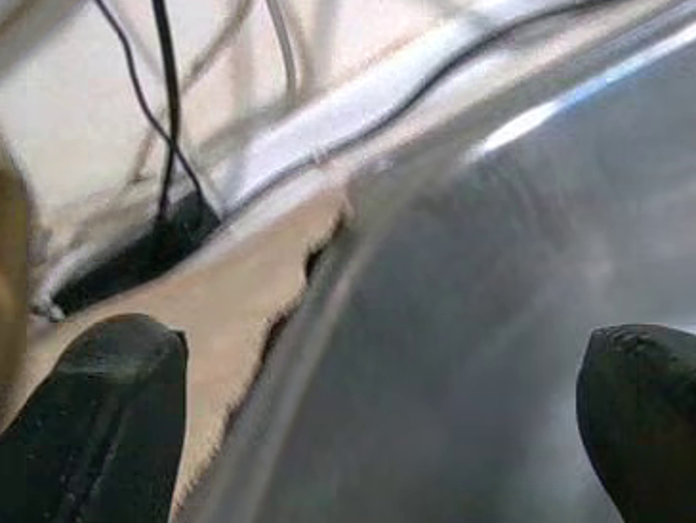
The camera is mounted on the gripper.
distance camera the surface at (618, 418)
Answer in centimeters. 9.4 centimeters
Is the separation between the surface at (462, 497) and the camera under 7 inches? no
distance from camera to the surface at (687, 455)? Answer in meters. 0.075 meters
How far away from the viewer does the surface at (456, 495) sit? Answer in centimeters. 33.6 centimeters
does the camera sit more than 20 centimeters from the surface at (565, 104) yes
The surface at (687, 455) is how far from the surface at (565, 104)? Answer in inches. 12.5 inches
